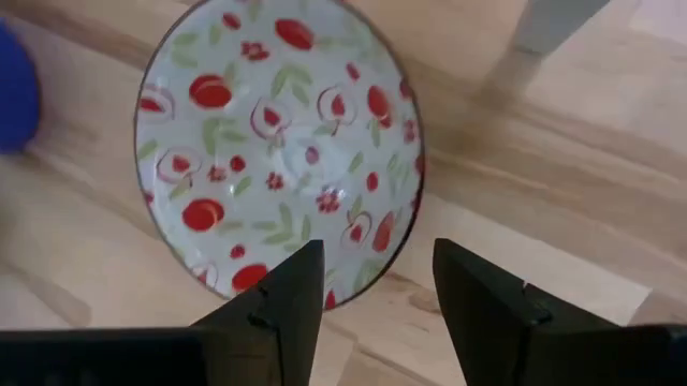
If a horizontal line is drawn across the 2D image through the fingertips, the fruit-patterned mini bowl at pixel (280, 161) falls above it.
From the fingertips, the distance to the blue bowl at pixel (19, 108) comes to 267 millimetres.
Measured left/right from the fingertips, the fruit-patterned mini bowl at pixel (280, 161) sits 46 millimetres left.
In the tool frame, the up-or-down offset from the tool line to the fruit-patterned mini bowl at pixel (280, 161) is 9 millimetres up.
